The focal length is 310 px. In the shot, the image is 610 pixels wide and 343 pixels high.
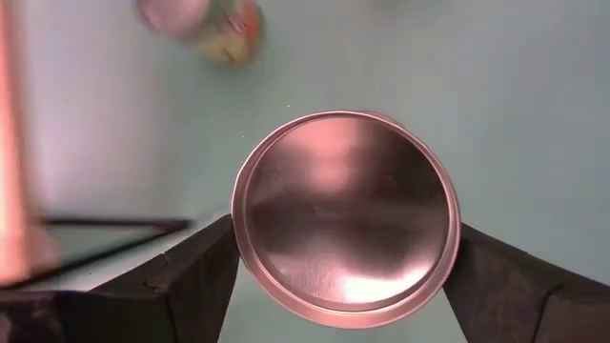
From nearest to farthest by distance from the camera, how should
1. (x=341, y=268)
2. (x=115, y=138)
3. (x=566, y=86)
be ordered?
(x=341, y=268)
(x=566, y=86)
(x=115, y=138)

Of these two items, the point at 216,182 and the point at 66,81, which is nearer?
the point at 216,182

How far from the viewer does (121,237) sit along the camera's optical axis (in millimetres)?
339

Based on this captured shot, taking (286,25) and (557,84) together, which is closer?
(557,84)

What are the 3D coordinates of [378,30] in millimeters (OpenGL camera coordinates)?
(57, 115, -246)

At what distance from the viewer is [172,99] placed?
0.308 metres

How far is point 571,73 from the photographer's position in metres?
0.210

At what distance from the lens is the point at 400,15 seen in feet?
0.787

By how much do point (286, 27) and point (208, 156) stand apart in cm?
13.9

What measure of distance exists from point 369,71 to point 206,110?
0.513ft

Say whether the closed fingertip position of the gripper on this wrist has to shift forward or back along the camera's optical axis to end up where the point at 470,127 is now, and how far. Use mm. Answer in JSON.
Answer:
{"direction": "forward", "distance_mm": 121}

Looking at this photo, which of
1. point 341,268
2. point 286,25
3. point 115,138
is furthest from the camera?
point 115,138

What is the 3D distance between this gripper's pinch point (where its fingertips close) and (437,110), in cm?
17.0

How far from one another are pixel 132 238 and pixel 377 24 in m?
0.324

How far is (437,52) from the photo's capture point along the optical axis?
0.768 feet

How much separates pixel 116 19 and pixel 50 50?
0.339ft

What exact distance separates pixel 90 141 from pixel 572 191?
17.80 inches

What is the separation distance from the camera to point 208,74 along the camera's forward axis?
0.965 feet

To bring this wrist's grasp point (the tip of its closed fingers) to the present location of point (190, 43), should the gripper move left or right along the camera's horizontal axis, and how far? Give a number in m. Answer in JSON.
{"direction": "left", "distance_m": 0.093}

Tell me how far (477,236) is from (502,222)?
0.174 m

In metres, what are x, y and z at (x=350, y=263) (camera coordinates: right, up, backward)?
(0.014, -0.030, -0.103)

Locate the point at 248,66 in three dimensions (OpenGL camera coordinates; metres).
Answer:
(-0.054, 0.099, -0.281)

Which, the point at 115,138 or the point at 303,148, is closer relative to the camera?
the point at 303,148

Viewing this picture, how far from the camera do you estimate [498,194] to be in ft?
0.748

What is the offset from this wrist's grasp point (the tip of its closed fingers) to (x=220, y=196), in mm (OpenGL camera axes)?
(-94, -3, -189)

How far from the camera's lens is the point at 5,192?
17.3 centimetres

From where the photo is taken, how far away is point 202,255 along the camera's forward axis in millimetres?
74
